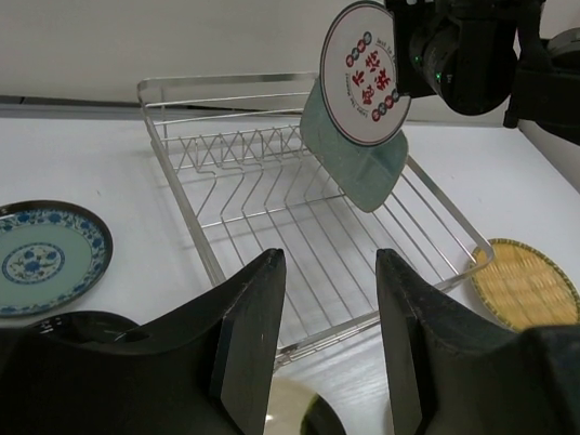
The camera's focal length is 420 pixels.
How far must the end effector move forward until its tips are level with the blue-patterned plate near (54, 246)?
Close to 176mm.
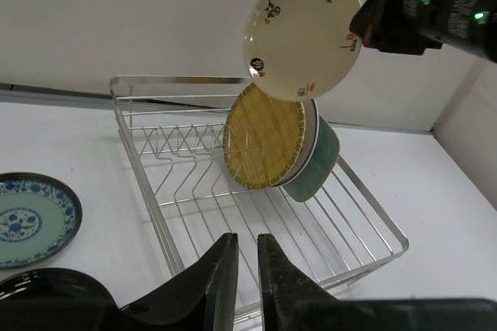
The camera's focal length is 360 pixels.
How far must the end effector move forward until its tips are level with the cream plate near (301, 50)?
Close to 331mm.
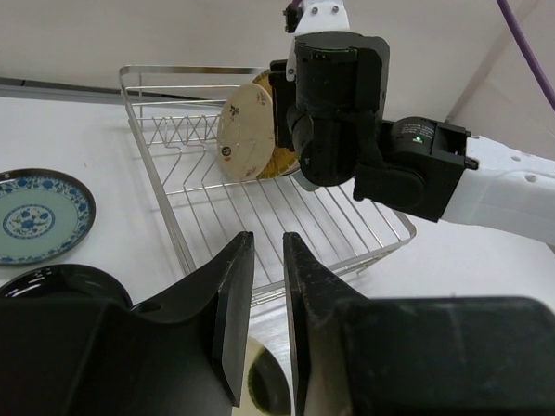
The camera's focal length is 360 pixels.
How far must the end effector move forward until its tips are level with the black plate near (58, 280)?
Close to 98mm.
